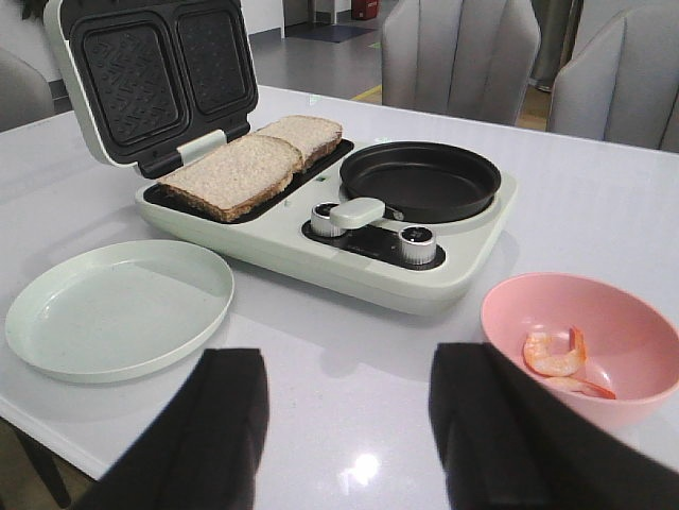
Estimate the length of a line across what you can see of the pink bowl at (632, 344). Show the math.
Actual size ≈ 13.3 cm
Opposite edges: (512, 278), (663, 399)
Size in the image = √((663 - 512)² + (399 - 278)²) = 193 px
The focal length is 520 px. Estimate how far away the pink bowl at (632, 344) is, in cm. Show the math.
Depth = focal length × actual size / size in the image = 520 × 13.3 / 193 = 35.8 cm
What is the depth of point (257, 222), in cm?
48.9
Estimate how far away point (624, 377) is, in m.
0.376
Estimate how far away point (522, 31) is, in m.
1.572
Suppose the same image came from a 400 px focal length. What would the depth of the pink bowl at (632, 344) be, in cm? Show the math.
Depth = focal length × actual size / size in the image = 400 × 13.3 / 193 = 27.6 cm
